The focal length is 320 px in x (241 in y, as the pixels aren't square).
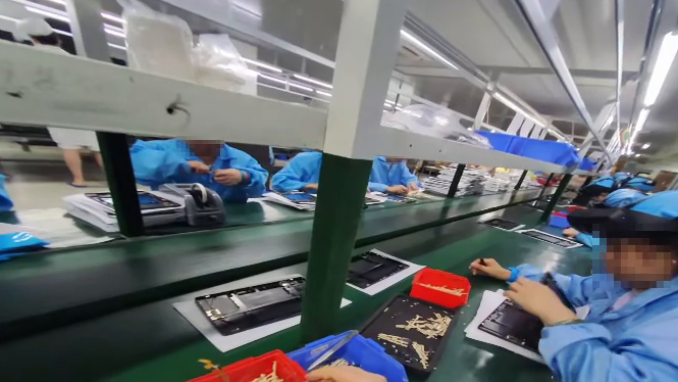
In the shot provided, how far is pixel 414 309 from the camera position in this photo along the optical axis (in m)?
0.605

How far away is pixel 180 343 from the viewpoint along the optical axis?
0.482 meters

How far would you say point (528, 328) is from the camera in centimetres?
56.0

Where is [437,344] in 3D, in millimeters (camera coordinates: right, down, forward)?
(171, 353, 482)

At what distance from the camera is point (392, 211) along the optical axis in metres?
1.765

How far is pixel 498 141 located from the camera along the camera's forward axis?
185.7cm

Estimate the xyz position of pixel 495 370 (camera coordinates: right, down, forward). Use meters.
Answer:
(0.262, 0.393, 0.429)

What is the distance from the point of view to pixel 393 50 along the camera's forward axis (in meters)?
0.359

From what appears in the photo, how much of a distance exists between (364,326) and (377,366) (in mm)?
140

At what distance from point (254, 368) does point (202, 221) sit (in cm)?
77.3

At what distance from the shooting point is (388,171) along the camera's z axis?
2.401m

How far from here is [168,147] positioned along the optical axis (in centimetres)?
132.4

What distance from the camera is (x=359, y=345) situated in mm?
437

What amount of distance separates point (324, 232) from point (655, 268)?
0.598 m

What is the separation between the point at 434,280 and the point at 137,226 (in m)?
0.786

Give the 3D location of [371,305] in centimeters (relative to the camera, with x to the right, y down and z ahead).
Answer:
(6.6, 31.2, 62.0)
